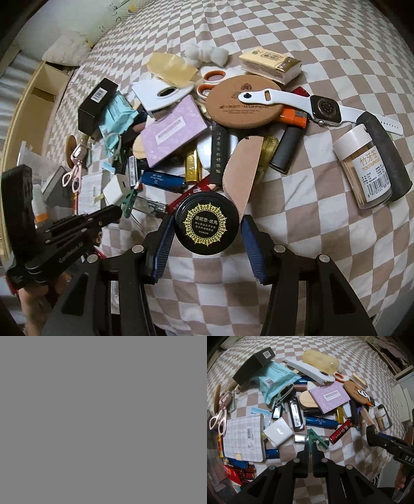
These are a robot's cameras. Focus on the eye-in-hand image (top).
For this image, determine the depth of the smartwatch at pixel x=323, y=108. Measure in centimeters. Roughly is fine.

~14 centimeters

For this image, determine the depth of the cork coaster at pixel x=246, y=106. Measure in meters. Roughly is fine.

~0.16 meters

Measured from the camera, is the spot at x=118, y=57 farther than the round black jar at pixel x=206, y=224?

yes

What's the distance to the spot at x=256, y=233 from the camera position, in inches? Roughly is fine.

~4 inches

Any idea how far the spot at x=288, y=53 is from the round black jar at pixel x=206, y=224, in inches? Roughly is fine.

~11 inches

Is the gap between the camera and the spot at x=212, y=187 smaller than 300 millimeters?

yes

